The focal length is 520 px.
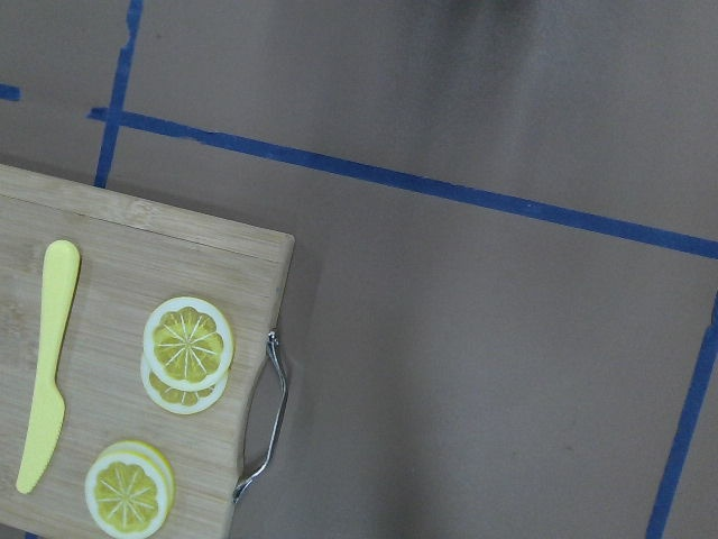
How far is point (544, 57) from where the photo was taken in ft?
1.02

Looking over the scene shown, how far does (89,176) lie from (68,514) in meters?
0.23

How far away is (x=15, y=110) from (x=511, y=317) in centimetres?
36.1

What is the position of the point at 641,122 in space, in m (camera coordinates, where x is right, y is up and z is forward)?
(0.166, 0.086, 0.307)

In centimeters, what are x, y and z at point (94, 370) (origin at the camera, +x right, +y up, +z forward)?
(-17.3, -6.6, 33.7)

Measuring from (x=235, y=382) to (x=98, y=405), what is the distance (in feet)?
0.31

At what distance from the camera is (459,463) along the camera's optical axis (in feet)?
1.09

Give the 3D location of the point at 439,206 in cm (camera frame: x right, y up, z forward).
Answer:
(4.9, 3.9, 32.4)

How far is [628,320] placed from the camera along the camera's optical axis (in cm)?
31.4

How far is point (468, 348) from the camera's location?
1.072 feet

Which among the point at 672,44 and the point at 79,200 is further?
the point at 79,200

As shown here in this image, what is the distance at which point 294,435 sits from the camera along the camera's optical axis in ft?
1.12

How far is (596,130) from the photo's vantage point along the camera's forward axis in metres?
0.31

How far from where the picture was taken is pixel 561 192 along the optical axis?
0.32 meters

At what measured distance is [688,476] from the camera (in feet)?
1.03

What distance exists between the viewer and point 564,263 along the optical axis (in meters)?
0.32

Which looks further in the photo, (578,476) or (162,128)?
(162,128)

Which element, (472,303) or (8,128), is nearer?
(472,303)

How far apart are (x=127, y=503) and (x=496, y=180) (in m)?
0.31

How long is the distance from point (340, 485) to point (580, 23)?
0.32 metres

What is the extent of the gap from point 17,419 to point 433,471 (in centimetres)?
27.8
